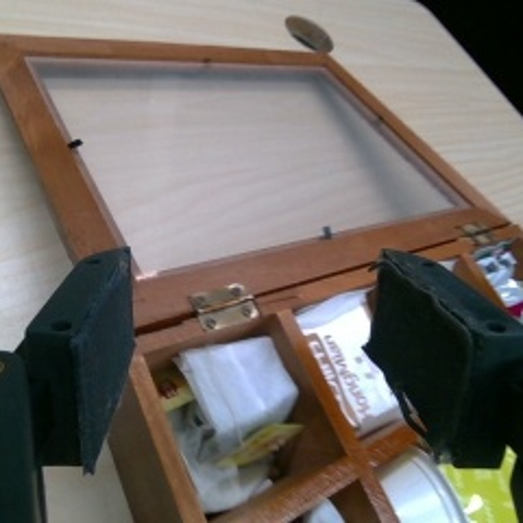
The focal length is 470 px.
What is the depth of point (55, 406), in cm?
7.1
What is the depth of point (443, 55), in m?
0.519
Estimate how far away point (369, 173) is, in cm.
34.4
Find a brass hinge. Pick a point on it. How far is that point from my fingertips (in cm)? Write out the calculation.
Where the fingertips would meet: at (256, 293), depth ≈ 11.4 cm
Brass hinge: at (223, 306), depth ≈ 17.4 cm
Forward = object depth − fingertip depth = 17.4 − 11.4 = 6.0 cm
Right of the fingertips ≈ -0.7 cm
Down from the fingertips ≈ 0.9 cm
Distance = √(forward² + right² + down²) = √(6.0² + (-0.7)² + 0.9²) = 6.1 cm
